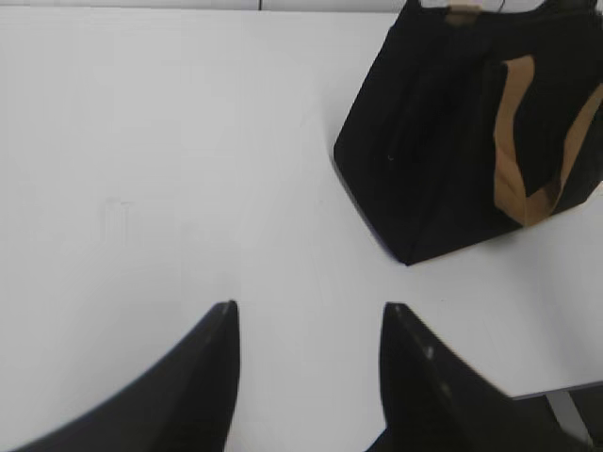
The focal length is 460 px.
From the bag at <443, 140> to the spot at pixel <558, 390> it is 194 millimeters.
The distance between the lens and the bag at <443, 140> is 307 millimeters.
Of the spot at pixel <369, 213> and the spot at pixel <9, 63>, the more remote from the camera is the spot at pixel <9, 63>.
